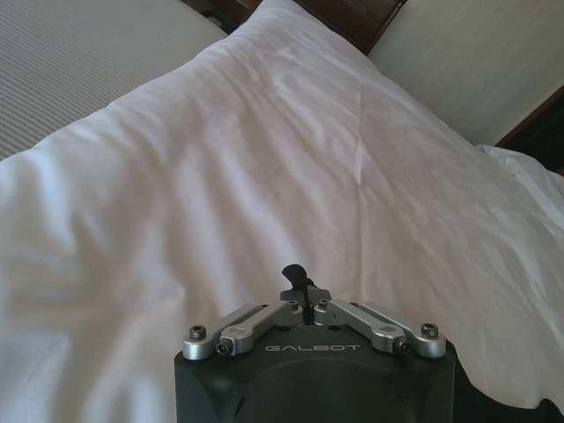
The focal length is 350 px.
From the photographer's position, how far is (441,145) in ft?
2.945

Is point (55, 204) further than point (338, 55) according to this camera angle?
No

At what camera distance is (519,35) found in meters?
2.761

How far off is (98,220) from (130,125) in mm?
124

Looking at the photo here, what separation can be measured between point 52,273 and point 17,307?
2.6cm

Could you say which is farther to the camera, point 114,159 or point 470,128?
point 470,128

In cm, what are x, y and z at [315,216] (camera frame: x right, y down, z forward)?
(3.2, 0.0, 36.6)

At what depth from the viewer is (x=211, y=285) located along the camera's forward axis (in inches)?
9.87

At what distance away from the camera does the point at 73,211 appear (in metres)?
0.228

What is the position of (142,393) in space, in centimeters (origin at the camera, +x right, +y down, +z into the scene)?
(-7.2, 9.0, 17.5)

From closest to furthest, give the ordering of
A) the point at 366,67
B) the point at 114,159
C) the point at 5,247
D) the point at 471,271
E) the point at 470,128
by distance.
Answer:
the point at 5,247 → the point at 114,159 → the point at 471,271 → the point at 366,67 → the point at 470,128

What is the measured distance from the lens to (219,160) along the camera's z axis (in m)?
0.359

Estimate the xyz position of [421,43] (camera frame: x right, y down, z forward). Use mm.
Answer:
(1153, -1453, 2893)

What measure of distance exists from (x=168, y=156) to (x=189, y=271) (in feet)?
0.415

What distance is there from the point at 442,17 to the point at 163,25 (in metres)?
2.655

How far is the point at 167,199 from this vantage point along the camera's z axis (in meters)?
0.286

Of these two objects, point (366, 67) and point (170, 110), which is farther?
point (366, 67)

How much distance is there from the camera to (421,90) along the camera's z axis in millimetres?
3106

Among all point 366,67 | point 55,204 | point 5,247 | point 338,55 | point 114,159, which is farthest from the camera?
point 366,67

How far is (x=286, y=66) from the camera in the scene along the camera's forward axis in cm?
70.3

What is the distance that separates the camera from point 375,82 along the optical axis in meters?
1.020

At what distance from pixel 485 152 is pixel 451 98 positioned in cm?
186.0

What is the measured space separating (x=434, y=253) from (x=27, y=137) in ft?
1.881
